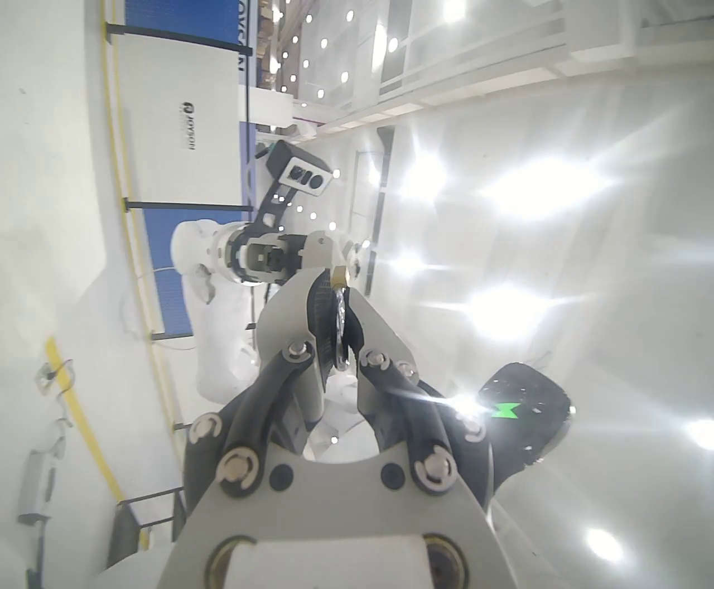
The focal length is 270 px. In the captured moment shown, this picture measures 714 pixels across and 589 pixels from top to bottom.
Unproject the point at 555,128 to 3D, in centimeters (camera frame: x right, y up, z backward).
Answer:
(280.0, 222.6, -336.8)

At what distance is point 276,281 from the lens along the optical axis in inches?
9.89

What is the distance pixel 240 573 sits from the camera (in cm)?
4.4

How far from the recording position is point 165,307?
304.3cm

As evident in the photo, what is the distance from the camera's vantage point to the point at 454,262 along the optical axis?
459.7 cm

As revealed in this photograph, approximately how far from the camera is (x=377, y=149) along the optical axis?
5575mm

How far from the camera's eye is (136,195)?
2.506 meters

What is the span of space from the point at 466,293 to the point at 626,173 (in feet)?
8.213

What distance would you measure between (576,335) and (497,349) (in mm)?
1080

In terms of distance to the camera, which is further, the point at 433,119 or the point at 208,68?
the point at 433,119

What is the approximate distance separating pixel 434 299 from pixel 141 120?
4725mm

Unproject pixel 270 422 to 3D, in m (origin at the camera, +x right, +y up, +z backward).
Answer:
(-0.021, -0.035, -0.071)

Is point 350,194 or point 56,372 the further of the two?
point 350,194

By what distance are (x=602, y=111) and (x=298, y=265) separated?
4.748 metres

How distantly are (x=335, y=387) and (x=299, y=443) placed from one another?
1.897ft

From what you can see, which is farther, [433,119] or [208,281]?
[433,119]

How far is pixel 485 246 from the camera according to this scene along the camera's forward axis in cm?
420.1

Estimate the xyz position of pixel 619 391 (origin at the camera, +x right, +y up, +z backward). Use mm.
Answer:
(3424, -1226, -3105)

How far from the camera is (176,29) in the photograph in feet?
6.857

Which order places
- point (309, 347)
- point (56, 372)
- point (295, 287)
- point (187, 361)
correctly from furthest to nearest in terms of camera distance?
1. point (187, 361)
2. point (56, 372)
3. point (295, 287)
4. point (309, 347)

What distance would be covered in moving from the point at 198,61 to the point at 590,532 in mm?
6776

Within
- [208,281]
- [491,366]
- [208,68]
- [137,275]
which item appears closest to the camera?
[208,281]

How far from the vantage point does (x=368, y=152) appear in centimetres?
572.8
